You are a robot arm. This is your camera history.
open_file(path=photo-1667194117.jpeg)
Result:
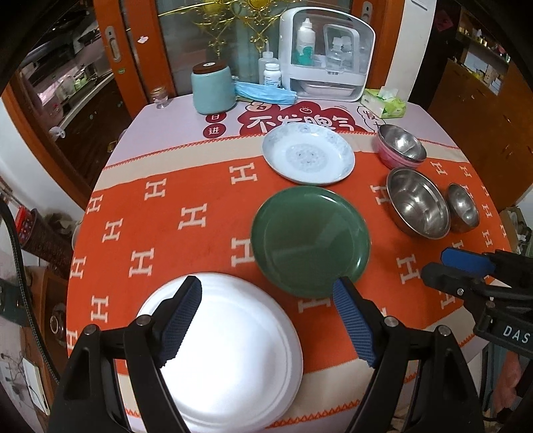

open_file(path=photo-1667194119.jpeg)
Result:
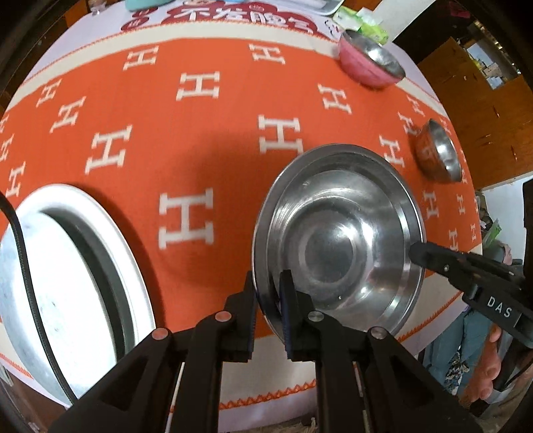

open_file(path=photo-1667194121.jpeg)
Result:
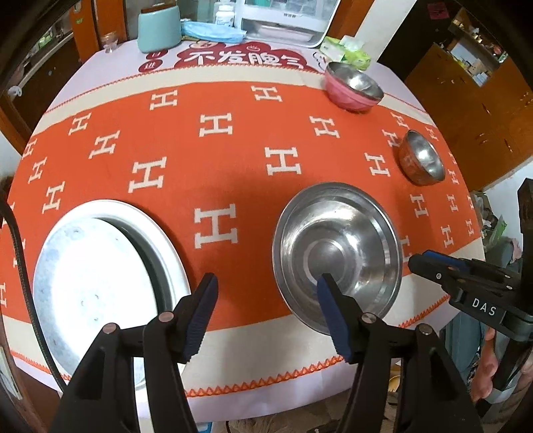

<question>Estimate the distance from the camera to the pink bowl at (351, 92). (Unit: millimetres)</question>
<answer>The depth is 272 millimeters.</answer>
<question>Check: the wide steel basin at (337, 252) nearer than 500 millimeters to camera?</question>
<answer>Yep</answer>
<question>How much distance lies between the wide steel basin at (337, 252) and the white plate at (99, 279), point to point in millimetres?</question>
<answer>Roughly 271 millimeters in a straight line.</answer>
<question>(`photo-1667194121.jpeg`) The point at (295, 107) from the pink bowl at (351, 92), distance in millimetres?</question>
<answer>approx 103 millimeters</answer>
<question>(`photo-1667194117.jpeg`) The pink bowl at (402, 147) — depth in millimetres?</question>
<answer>Close to 363 millimeters.</answer>
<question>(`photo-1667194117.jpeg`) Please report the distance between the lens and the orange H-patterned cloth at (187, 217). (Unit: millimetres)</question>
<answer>Looks like 321 millimeters.</answer>
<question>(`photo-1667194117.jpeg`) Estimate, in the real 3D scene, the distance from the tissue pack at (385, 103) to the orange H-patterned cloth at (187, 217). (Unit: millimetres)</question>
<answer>approx 604 millimeters</answer>
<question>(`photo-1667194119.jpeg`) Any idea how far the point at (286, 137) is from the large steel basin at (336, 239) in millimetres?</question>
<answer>They're about 112 millimeters apart.</answer>
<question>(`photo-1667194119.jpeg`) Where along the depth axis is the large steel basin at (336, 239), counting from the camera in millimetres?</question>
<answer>I'd say 167 millimeters.</answer>
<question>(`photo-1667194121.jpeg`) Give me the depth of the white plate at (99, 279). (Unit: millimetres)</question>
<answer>The depth is 158 millimeters.</answer>
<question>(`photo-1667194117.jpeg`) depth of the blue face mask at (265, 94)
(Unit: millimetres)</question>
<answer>Roughly 480 millimeters.</answer>
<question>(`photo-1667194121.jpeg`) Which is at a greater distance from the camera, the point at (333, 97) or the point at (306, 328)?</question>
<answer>The point at (333, 97) is further away.</answer>
